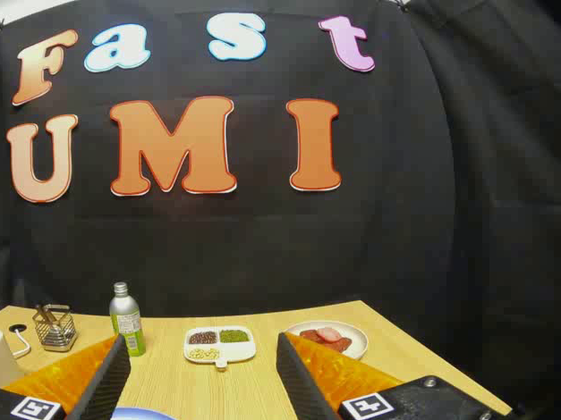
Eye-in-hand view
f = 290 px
[INFO] farthest of the green bottle seen at (126, 321) and the wooden worktop seen at (209, 399): green bottle
[INFO] the point at (315, 269) depth value (inches): 33.8
[INFO] the point at (299, 229) z-depth (inches): 33.1
[INFO] sensor-to-point at (235, 273) distance (inches): 32.0
[INFO] the point at (165, 8) z distance from camera (inches): 28.6
[INFO] the point at (130, 93) range from camera (inches): 28.6
[INFO] depth to the point at (373, 167) (inches): 34.4
[INFO] range to the point at (242, 271) (inches): 32.2
